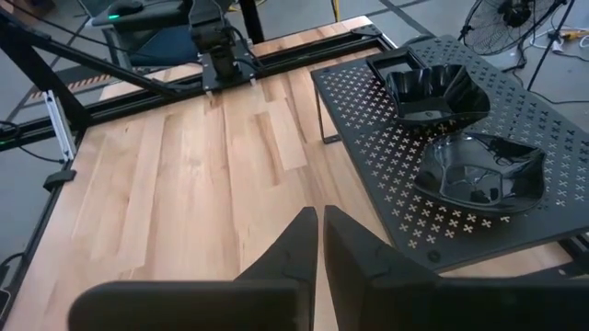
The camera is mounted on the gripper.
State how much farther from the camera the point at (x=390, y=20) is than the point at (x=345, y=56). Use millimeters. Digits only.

1919

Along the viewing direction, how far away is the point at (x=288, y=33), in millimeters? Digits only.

2794

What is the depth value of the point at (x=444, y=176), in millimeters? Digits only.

255

